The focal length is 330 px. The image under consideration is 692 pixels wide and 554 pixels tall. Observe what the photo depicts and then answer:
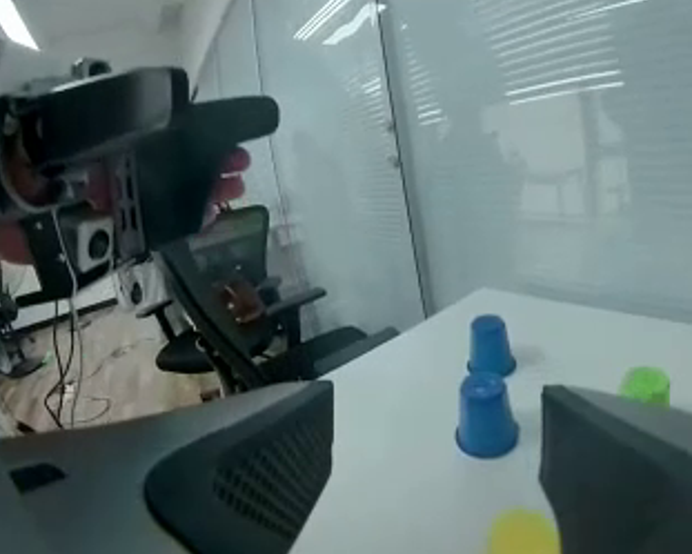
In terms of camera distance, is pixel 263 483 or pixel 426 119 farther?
pixel 426 119

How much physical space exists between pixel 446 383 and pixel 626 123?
51.1 centimetres

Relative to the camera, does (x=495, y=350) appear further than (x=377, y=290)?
No

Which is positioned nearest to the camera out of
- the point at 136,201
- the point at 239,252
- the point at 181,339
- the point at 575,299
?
the point at 136,201

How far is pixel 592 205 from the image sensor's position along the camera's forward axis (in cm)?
48.6

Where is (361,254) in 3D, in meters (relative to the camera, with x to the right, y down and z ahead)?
(0.054, -0.078, 1.197)

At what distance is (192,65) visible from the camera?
10.190 ft

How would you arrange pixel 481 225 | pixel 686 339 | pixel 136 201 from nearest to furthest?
pixel 136 201 < pixel 686 339 < pixel 481 225

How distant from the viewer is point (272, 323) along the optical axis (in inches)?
52.81

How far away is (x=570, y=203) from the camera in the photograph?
0.523m

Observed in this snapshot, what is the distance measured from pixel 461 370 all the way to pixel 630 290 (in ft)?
1.185

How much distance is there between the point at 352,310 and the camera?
140.1 centimetres

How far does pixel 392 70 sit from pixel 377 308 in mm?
798

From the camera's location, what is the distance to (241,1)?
1623 millimetres

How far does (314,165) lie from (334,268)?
1.408 feet

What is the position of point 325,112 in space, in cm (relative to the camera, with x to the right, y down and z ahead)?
(-9.1, -58.5, 112.5)

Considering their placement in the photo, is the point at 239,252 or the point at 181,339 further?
the point at 239,252

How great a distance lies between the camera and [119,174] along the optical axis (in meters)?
0.189

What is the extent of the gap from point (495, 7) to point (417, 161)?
0.428 meters

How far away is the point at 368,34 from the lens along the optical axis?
815mm

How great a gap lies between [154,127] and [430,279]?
2.960 ft

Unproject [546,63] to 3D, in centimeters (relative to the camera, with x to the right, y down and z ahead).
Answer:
(35.3, -38.9, 45.6)

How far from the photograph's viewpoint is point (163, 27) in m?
3.361
